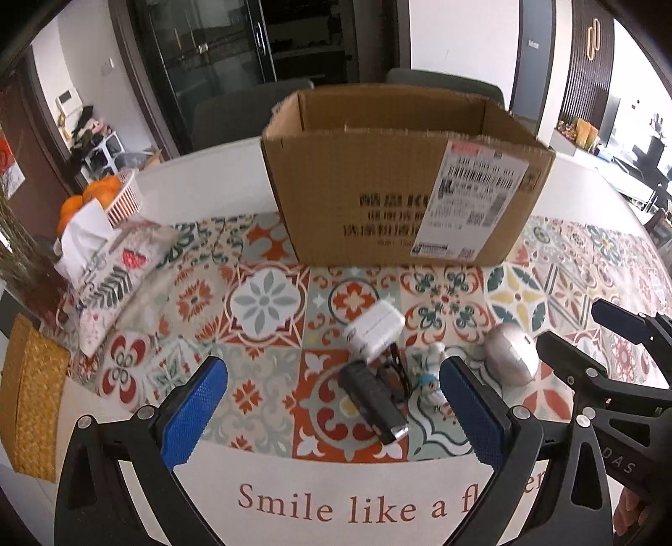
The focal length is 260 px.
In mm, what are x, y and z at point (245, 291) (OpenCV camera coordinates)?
(-96, 7, 272)

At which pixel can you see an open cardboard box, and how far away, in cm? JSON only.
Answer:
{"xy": [403, 177], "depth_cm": 17.2}

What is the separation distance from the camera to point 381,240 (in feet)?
0.765

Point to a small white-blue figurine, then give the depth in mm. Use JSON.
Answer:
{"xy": [429, 378], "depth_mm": 179}

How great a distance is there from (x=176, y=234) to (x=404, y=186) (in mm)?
307

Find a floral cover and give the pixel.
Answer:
(105, 269)

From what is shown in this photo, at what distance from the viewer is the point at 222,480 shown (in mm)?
164

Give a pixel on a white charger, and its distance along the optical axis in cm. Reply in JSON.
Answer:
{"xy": [374, 330], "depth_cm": 18.6}

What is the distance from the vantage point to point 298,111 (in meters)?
0.247

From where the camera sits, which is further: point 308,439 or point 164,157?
point 164,157

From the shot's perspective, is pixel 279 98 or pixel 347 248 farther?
pixel 279 98

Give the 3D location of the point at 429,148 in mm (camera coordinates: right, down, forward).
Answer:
(65, -93, 149)

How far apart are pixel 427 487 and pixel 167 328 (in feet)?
1.023

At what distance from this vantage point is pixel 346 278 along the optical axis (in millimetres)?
269

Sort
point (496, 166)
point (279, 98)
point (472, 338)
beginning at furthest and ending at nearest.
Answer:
point (279, 98) → point (472, 338) → point (496, 166)

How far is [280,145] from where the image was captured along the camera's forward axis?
15.7 cm

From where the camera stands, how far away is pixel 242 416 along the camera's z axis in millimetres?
199

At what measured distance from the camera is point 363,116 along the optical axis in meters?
0.256

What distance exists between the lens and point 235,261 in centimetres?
30.1

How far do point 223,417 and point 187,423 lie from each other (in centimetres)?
15.4

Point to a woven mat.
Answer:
(30, 399)

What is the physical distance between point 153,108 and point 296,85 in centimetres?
133.8
